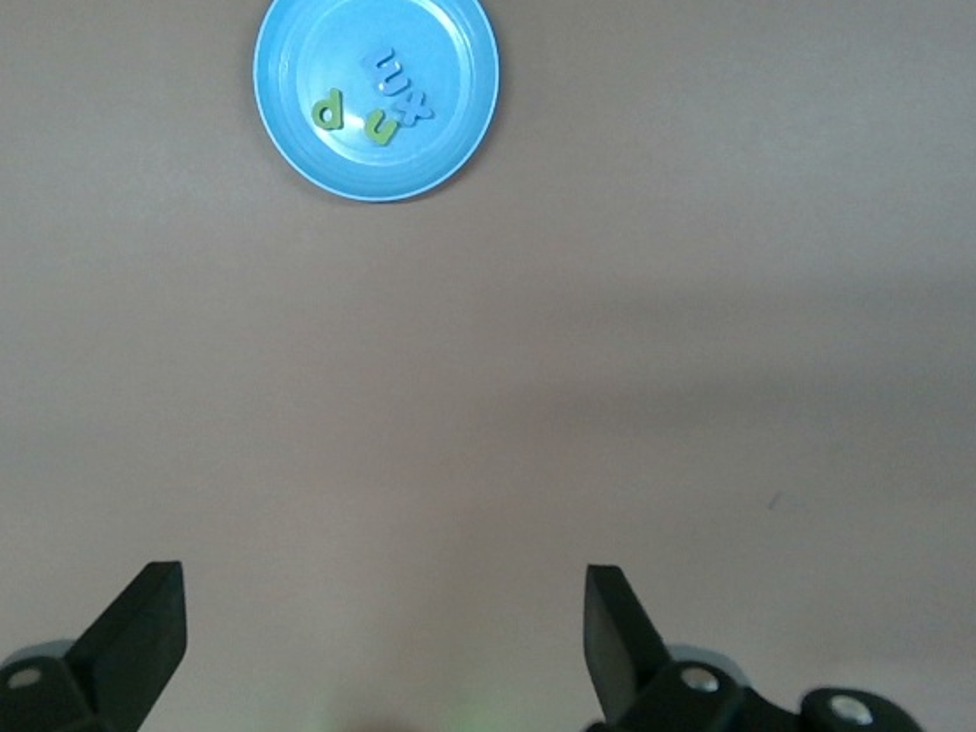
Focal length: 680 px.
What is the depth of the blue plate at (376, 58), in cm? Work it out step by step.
Physical size: about 19.7 cm
Edges: (255, 72), (497, 72)
Apparent size = 497 - 255 = 242 px
Distance = focal length * physical size / apparent size = 680 * 19.7 / 242 = 55.4 cm
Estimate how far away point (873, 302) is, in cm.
60.2
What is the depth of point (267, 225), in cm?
59.6
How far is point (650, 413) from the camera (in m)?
0.622
